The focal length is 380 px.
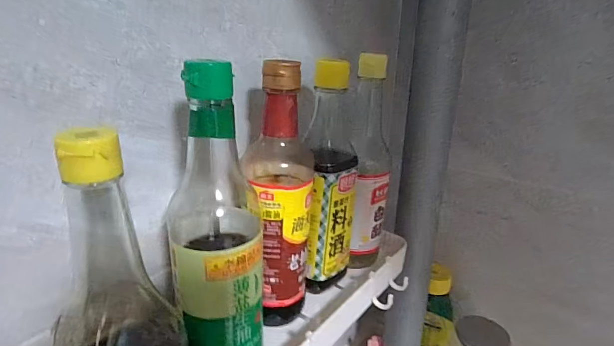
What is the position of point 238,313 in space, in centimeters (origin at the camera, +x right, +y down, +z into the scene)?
(-4.9, 10.0, 26.9)

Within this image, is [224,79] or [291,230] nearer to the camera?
[224,79]

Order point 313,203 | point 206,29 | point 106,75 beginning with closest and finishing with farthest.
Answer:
point 106,75, point 206,29, point 313,203

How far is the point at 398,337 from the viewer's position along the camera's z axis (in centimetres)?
55.9

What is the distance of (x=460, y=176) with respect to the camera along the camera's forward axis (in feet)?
1.879

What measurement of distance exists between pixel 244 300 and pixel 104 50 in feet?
0.632

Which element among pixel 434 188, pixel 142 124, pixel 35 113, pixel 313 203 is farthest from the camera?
pixel 434 188

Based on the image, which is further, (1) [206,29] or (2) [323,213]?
(2) [323,213]

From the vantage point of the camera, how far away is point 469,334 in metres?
0.537

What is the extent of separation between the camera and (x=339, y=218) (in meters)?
0.385

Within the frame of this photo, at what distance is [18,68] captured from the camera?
21.1cm

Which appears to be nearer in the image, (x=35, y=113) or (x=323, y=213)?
(x=35, y=113)

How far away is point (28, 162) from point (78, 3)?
0.099m

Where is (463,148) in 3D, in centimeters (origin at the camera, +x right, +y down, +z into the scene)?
(23.3, -3.7, 56.2)

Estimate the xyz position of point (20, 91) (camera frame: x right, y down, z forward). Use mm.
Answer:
(-162, -46, 214)

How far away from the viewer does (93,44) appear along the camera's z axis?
23.9 centimetres

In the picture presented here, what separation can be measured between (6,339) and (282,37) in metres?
0.316

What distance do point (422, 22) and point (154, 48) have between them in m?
0.301

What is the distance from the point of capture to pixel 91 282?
9.48 inches

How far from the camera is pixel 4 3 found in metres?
0.201

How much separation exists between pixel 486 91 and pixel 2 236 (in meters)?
0.546

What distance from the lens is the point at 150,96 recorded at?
27.5 cm

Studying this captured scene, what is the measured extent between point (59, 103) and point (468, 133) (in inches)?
19.86
